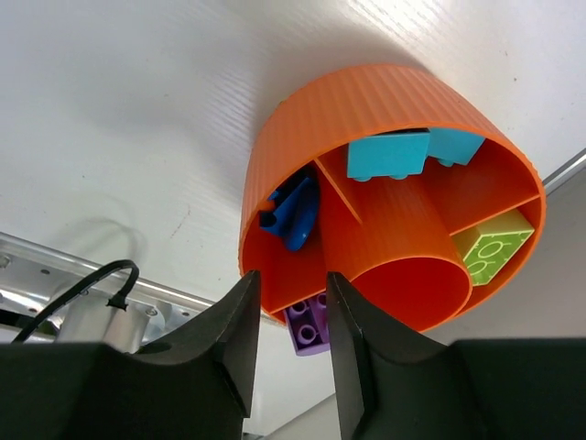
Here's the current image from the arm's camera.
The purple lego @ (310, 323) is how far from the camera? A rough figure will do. 20 centimeters
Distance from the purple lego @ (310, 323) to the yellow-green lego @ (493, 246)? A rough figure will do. 10 centimeters
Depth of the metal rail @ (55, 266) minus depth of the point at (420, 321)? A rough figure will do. 10 centimeters
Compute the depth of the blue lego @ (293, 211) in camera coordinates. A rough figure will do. 22 centimeters
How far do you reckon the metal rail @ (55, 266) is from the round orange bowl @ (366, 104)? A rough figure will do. 28 centimeters
